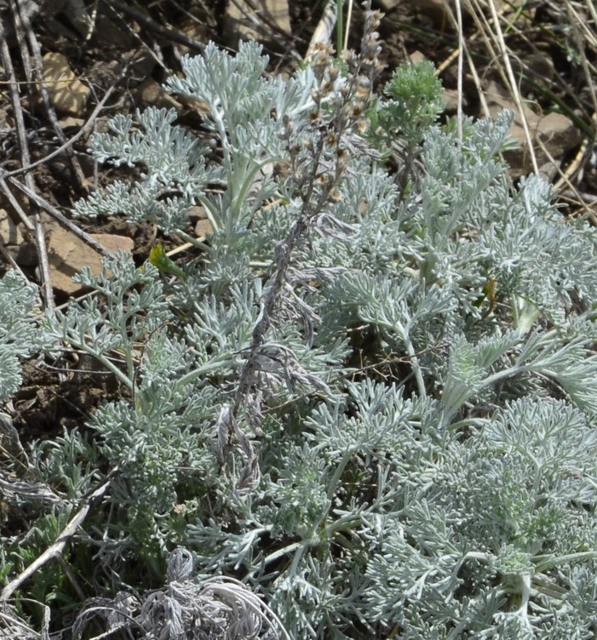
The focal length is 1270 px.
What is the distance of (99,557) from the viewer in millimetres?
2288

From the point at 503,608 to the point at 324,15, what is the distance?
6.10 ft

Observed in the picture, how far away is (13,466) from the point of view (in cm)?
243

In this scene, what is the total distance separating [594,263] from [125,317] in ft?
3.09

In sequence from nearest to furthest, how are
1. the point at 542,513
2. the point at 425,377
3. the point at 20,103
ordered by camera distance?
the point at 542,513
the point at 425,377
the point at 20,103

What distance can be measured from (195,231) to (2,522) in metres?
1.01

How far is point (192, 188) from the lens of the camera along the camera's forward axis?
2.51m

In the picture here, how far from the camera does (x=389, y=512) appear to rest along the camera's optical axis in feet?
7.27

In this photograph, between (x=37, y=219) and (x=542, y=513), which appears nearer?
(x=542, y=513)

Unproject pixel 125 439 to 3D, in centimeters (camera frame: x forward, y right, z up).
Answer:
(226, -31, -21)

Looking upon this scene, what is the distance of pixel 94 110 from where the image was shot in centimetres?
321

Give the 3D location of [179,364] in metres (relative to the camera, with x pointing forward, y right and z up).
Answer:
(2.34, -0.22, -0.08)

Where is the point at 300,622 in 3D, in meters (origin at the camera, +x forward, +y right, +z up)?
(2.13, 0.00, -0.51)

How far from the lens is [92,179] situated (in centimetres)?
310

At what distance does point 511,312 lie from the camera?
8.57ft

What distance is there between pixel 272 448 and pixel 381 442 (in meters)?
0.23

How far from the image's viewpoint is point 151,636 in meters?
1.97

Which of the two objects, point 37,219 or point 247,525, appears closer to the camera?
point 247,525

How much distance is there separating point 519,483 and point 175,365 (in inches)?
25.8

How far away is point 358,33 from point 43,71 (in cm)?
87

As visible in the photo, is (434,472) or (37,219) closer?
(434,472)

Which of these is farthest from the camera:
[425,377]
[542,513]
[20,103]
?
[20,103]

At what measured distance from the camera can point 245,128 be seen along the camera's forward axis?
2.45m
